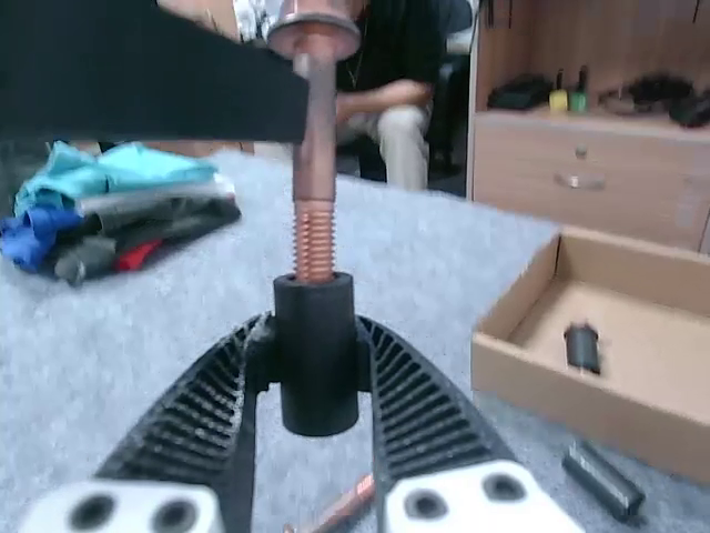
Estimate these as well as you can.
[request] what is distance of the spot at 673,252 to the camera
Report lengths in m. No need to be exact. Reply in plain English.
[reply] From the lens, the spot at 673,252 is about 0.35 meters away.
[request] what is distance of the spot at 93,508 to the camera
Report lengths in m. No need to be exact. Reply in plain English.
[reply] From the lens, the spot at 93,508 is about 0.07 meters away.
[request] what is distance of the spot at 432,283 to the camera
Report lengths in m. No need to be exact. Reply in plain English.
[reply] From the lens, the spot at 432,283 is about 0.42 meters away.
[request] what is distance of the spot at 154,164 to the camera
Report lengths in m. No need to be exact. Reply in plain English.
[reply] From the lens, the spot at 154,164 is about 0.56 meters away.
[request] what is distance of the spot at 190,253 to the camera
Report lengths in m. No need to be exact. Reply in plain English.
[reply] From the lens, the spot at 190,253 is about 0.51 meters away.
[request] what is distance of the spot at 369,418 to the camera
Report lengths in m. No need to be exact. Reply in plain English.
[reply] From the lens, the spot at 369,418 is about 0.30 meters away.
